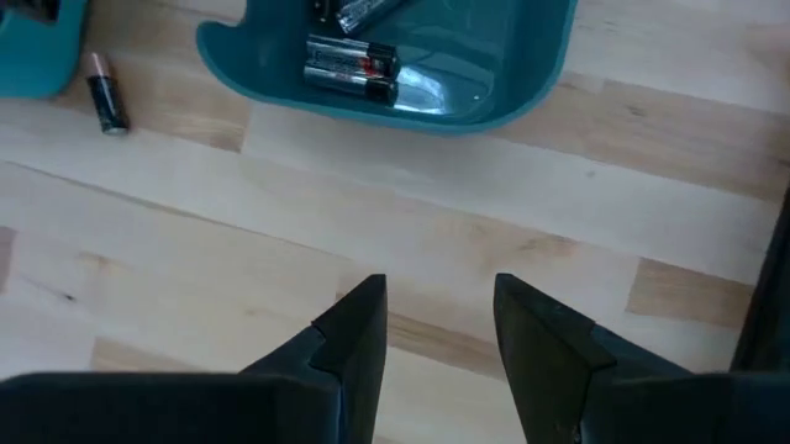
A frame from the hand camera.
### Which is nearer the left edge of the frame, the coppery-ended battery at (111,111) or the silvery battery at (358,19)?
the coppery-ended battery

### Reading the picture like a line of English text, which of the coppery-ended battery at (111,111) or the silvery battery at (358,19) would you reach last?
the silvery battery

### Reading the picture downward from its upper edge, which comes last, the coppery-ended battery at (111,111) or the silvery battery at (358,19)?
the coppery-ended battery

